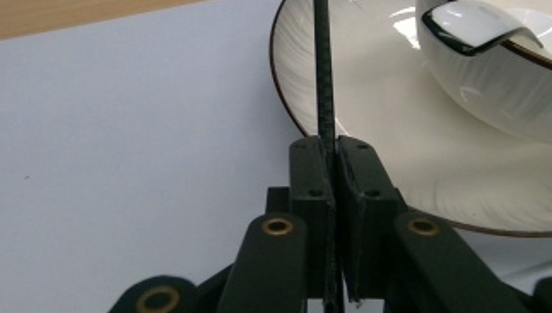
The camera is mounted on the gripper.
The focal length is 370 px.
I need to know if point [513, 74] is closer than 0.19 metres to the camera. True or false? true
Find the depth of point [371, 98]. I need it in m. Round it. about 0.18 metres
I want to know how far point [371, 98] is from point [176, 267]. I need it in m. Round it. about 0.12 metres
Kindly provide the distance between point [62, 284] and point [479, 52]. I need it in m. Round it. about 0.17 metres
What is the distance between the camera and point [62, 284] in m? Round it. about 0.15 metres
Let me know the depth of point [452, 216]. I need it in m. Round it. about 0.14 metres
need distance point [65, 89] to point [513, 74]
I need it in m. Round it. about 0.21 metres
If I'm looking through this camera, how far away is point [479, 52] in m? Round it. about 0.09 metres
